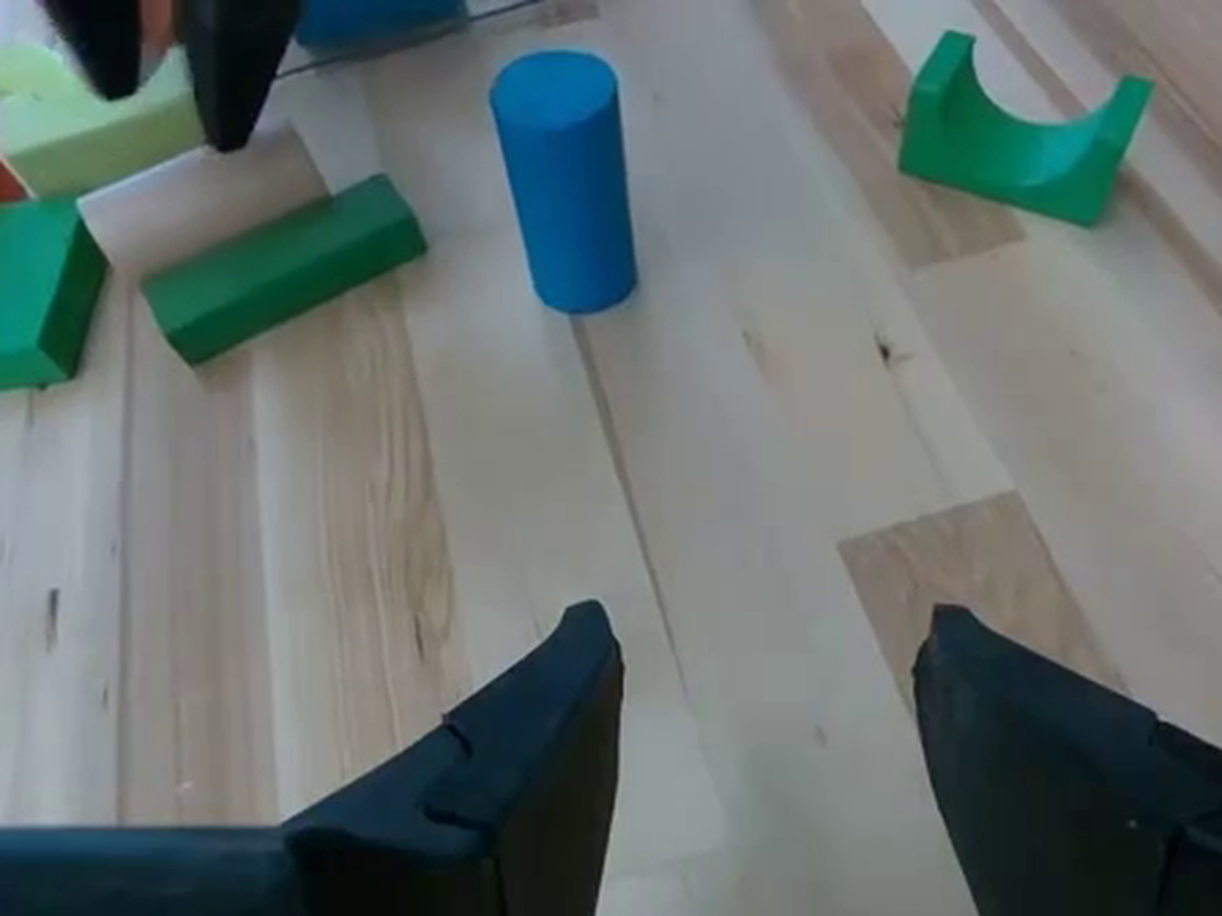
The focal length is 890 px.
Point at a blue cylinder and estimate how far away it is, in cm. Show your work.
Pixel: (556, 94)
Edges: (511, 188), (625, 176)
Size in the image = √((625 - 511)² + (188 - 176)²) = 115 px
True size ≈ 2.8 cm
Distance from the camera = focal length · true size / size in the image = 890 · 2.8 / 115 = 21.7 cm
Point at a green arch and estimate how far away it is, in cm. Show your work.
Pixel: (1042, 165)
Edges: (912, 97), (1126, 155)
Size in the image = √((1126 - 912)² + (155 - 97)²) = 222 px
True size ≈ 5.9 cm
Distance from the camera = focal length · true size / size in the image = 890 · 5.9 / 222 = 23.7 cm
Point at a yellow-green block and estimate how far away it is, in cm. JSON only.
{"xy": [77, 140], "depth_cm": 25.6}
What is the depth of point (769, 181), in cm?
26.9
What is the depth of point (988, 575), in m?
0.200
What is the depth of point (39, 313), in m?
0.236
